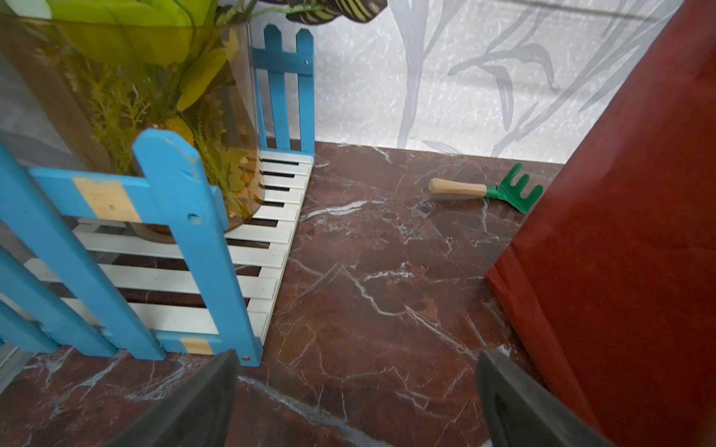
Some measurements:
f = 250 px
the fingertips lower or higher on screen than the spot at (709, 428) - Higher.
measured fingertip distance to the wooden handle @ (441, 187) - 30.9 centimeters.
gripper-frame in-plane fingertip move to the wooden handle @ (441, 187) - Right by 12.3 centimeters, down by 3.3 centimeters.
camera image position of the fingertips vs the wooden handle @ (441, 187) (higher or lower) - Lower.
